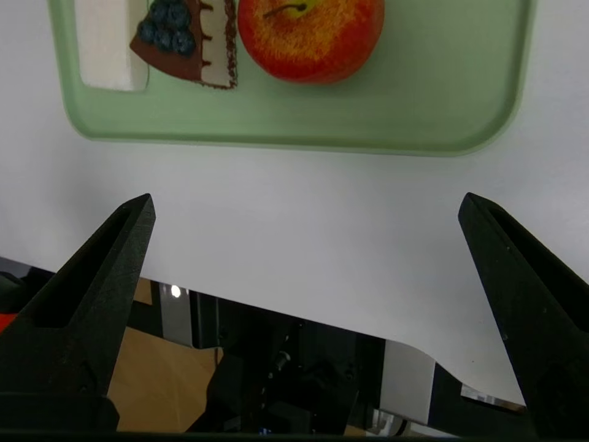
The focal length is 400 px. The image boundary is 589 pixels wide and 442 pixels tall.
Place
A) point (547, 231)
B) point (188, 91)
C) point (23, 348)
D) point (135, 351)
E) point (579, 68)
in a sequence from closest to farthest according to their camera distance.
point (23, 348) → point (579, 68) → point (547, 231) → point (188, 91) → point (135, 351)

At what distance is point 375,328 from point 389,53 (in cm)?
19.4

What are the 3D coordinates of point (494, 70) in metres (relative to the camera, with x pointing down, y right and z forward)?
(-0.086, 0.113, 0.232)

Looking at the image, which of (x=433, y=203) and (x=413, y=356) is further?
(x=413, y=356)

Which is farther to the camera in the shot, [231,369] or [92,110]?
[231,369]

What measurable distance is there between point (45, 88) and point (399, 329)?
0.416 m

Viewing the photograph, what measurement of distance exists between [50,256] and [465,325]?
46.2 cm

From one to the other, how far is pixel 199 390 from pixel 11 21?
152.5 cm

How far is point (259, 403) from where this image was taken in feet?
1.409

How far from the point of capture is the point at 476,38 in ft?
0.760

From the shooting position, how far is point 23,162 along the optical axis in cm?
45.0

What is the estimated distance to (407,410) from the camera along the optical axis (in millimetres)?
421

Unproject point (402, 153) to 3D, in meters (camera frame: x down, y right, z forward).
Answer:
(-0.044, 0.069, 0.262)

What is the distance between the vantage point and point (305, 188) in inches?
11.89

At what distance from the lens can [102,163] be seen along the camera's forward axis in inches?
15.39

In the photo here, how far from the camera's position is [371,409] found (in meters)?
0.446

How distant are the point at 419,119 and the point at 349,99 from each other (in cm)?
4.8

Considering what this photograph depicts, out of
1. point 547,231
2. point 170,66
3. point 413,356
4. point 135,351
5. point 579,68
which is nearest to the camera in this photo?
point 579,68

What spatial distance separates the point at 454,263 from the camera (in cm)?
26.8

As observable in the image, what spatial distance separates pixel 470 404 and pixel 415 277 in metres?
0.193

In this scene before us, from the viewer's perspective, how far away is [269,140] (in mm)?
304

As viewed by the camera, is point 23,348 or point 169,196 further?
point 169,196

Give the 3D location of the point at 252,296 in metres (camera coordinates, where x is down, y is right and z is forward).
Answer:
(0.067, -0.038, 0.351)
